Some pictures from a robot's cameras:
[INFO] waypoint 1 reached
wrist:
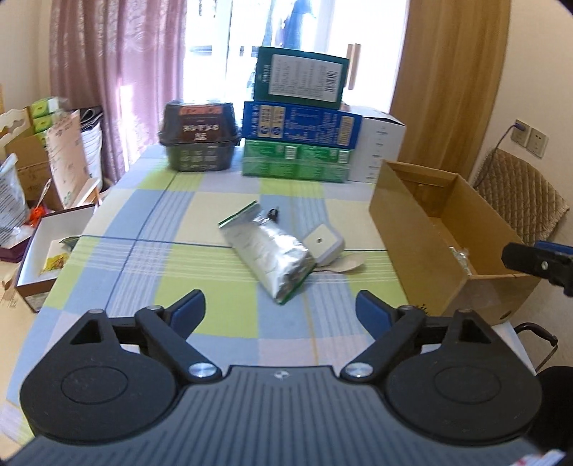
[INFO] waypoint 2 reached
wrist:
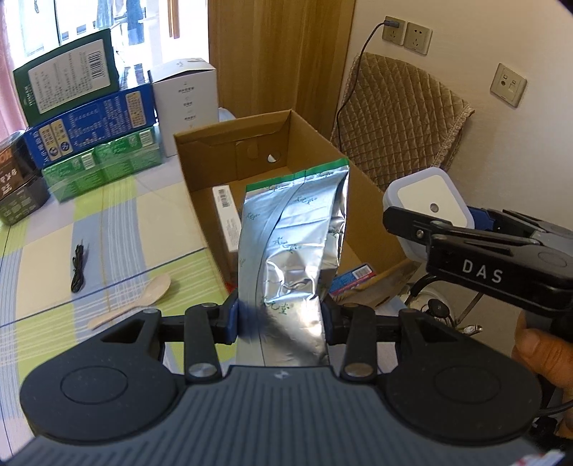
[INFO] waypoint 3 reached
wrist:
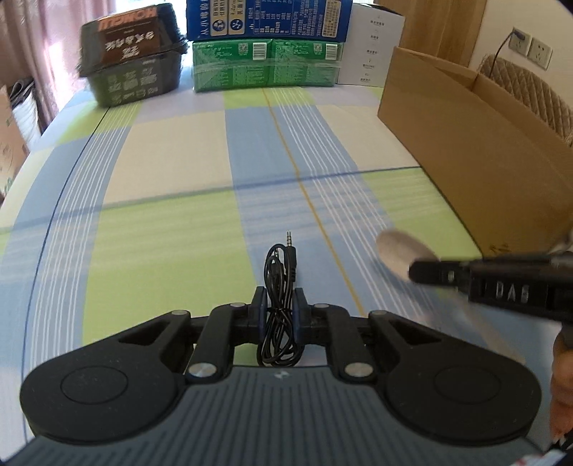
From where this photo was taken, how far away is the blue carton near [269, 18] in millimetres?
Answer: 326
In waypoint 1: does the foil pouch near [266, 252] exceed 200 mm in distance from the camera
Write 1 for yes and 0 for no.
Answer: 1
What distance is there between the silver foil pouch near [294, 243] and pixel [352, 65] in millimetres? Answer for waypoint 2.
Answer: 812
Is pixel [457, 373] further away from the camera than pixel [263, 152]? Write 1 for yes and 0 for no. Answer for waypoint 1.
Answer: 0
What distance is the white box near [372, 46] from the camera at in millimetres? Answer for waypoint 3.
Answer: 409
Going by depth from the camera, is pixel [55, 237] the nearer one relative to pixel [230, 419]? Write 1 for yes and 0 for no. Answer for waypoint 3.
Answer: 0
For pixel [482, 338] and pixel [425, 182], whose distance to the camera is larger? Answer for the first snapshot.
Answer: pixel [425, 182]
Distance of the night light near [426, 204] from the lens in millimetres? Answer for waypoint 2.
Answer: 175
